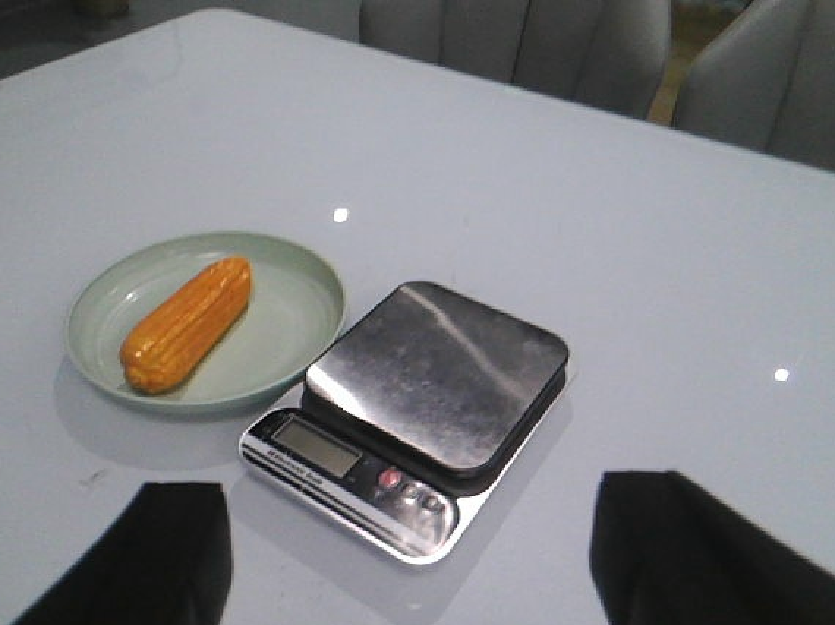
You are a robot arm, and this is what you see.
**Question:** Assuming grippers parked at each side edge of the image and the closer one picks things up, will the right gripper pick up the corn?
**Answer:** no

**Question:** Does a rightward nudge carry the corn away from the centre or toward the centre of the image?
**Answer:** toward the centre

